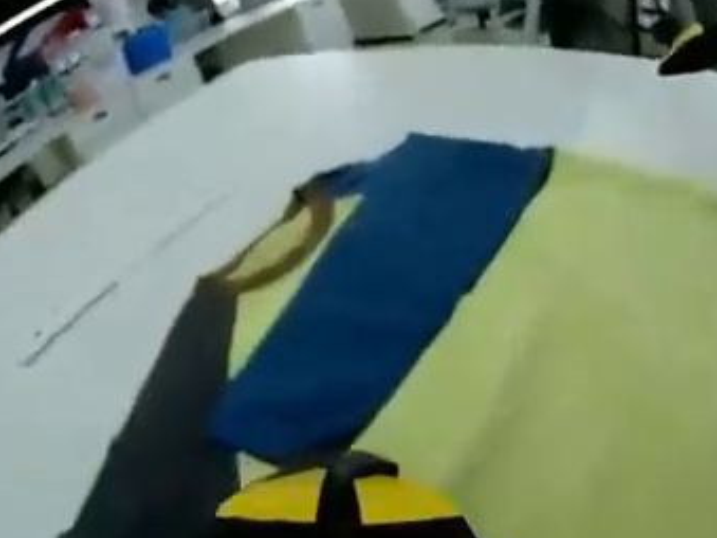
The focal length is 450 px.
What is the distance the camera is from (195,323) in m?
0.30

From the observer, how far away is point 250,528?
77mm

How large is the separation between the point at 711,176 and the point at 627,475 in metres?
0.25

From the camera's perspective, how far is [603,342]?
201mm

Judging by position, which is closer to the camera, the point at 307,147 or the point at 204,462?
the point at 204,462

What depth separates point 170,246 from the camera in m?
0.41

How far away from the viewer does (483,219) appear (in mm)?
294

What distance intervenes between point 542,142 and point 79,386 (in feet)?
1.41

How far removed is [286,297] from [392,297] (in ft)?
0.24

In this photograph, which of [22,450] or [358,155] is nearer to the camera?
[22,450]

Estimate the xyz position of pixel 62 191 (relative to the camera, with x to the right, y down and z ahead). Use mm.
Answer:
(-572, -156, 727)

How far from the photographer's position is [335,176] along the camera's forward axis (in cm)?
38.7

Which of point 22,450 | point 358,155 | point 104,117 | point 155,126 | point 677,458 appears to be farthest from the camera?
point 104,117

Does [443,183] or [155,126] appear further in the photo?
[155,126]

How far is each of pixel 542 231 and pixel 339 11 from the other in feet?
10.28

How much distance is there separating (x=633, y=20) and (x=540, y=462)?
6.033ft

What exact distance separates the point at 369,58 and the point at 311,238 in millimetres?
508

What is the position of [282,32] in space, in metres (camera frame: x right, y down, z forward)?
(-0.490, -1.583, 2.684)

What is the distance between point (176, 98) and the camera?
2.13 metres

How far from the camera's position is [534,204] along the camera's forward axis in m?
0.30

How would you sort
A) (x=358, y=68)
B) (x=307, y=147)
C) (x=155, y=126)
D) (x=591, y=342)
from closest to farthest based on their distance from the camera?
(x=591, y=342)
(x=307, y=147)
(x=358, y=68)
(x=155, y=126)

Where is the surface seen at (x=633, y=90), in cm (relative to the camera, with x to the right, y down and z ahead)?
(30.2, -19.7, 39.7)

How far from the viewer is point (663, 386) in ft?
0.57
